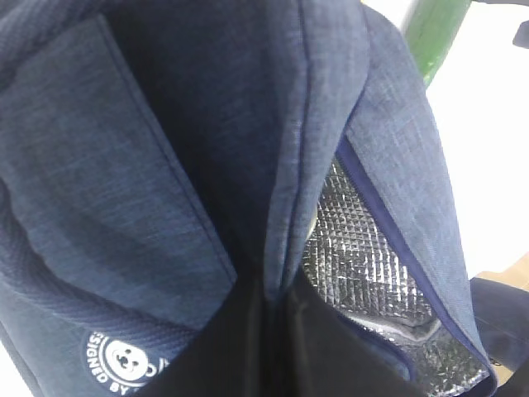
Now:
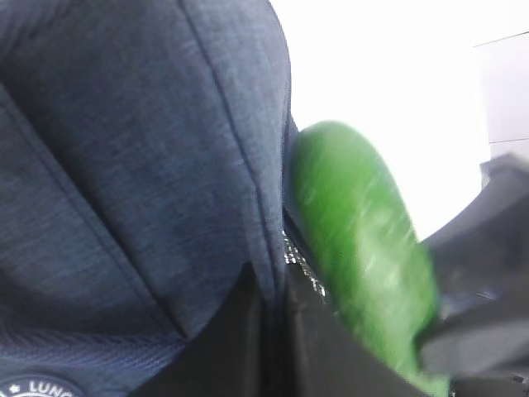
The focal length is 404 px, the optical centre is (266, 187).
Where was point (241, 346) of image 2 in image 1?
on the gripper
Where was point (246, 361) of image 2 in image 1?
on the gripper
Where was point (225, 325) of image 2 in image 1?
on the gripper
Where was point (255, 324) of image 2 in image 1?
on the gripper
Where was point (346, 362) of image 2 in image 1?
on the gripper
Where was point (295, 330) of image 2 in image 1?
on the gripper
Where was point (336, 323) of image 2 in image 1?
on the gripper
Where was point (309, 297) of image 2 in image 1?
on the gripper
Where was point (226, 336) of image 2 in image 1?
on the gripper
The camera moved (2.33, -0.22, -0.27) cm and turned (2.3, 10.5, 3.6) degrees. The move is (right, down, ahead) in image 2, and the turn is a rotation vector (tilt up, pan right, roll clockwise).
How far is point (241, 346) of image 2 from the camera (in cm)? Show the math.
Match in image 1: it moves with the camera, so can't triangulate
Depth ~ 7.6 cm
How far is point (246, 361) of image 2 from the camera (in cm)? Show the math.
Match in image 1: it moves with the camera, so can't triangulate
Depth ~ 7.1 cm
